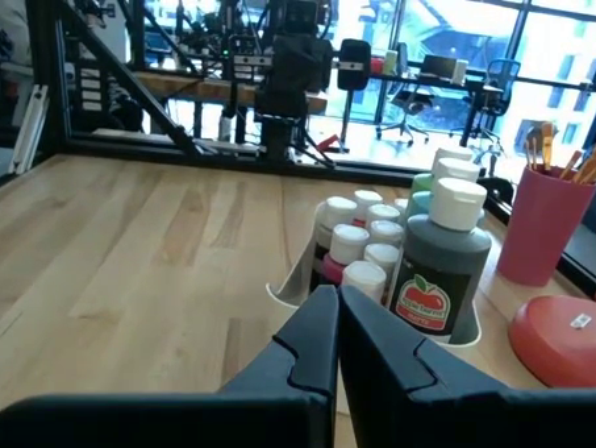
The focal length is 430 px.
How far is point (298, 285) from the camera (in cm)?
40.2
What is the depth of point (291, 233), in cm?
54.3
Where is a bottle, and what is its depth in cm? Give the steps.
Position in the image: (446, 244)
Endpoints: (403, 250), (483, 267)
Span in pixels = sqrt((483 - 403)**2 + (267 - 250)**2) = 82 px
Actual span ~ 4.5 cm
Depth = focal length * actual span / span in pixels = 430 * 4.5 / 82 = 23.6 cm
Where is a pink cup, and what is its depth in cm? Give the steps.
Position in the image: (551, 199)
Endpoints: (516, 282), (560, 179)
Span in pixels = sqrt((560 - 516)**2 + (282 - 179)**2) = 112 px
Actual span ~ 12.8 cm
Depth = focal length * actual span / span in pixels = 430 * 12.8 / 112 = 49.1 cm
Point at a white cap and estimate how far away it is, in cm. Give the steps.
Position in the image: (458, 195)
Endpoints: (449, 228), (462, 180)
Span in pixels = sqrt((462 - 449)**2 + (228 - 180)**2) = 50 px
Actual span ~ 2.8 cm
Depth = focal length * actual span / span in pixels = 430 * 2.8 / 50 = 24.1 cm
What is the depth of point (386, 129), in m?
5.025
